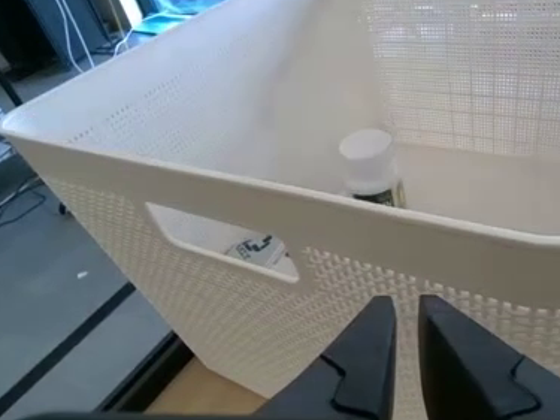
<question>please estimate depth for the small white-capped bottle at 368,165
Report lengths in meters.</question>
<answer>0.357</answer>
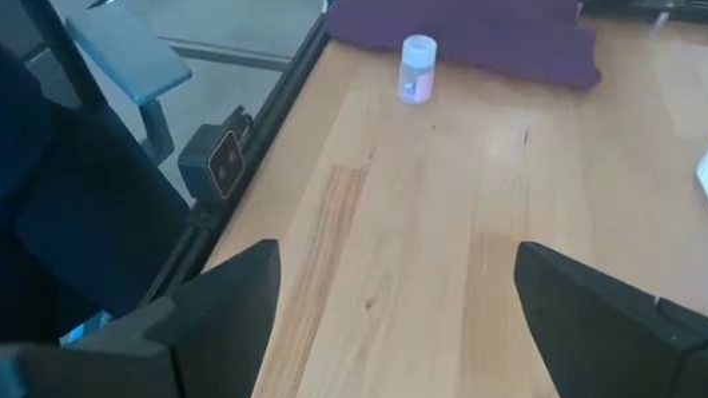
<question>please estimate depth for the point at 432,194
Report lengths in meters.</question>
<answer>0.367</answer>
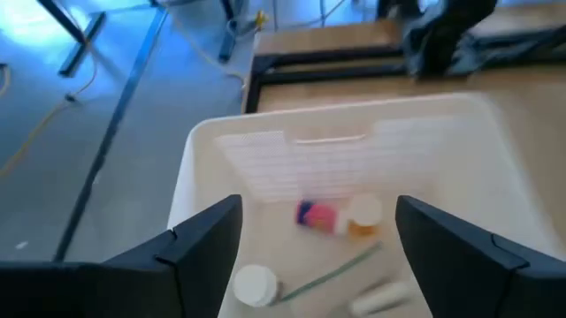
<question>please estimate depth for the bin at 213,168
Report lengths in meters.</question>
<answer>0.331</answer>
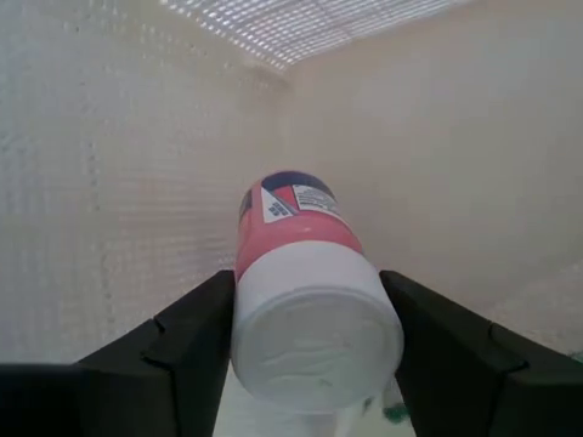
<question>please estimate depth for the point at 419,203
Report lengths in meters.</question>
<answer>0.170</answer>
